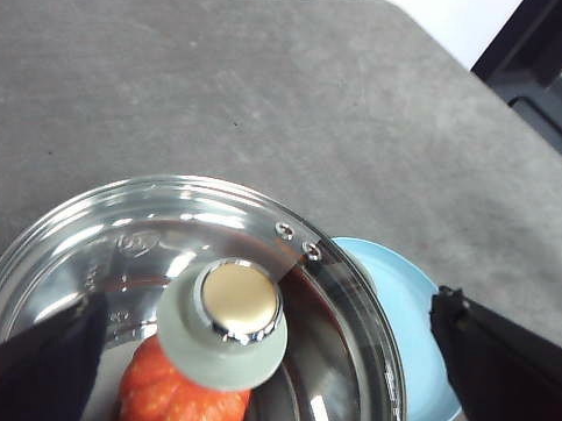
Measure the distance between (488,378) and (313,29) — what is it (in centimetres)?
84.6

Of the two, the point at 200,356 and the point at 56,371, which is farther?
the point at 200,356

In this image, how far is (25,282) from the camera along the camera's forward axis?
0.948 feet

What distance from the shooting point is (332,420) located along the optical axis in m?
0.337

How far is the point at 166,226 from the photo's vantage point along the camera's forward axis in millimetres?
356

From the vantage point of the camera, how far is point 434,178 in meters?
0.735

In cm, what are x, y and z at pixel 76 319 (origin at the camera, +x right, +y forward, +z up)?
(-4.3, 11.0, -2.3)

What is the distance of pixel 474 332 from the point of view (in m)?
0.110

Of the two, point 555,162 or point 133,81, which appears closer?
point 133,81

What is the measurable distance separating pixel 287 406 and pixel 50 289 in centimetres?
17.3

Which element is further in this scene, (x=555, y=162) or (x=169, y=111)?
(x=555, y=162)

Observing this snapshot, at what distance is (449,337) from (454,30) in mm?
1303

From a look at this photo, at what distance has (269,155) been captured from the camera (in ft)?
2.075

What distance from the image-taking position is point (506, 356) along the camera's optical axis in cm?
9.9

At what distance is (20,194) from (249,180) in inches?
9.16

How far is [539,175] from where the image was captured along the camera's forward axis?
0.852 metres

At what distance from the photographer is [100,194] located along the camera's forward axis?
327 mm

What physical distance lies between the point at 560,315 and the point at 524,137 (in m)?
0.378

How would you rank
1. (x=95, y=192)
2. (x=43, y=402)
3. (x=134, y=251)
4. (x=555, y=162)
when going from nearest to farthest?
(x=43, y=402)
(x=95, y=192)
(x=134, y=251)
(x=555, y=162)

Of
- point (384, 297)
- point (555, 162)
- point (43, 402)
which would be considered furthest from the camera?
point (555, 162)

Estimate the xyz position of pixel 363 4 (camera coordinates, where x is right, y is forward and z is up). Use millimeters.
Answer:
(162, 1033, 405)

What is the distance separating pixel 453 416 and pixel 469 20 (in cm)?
107.4

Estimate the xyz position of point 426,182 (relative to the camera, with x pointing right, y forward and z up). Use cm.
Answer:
(19.8, 72.4, 3.9)
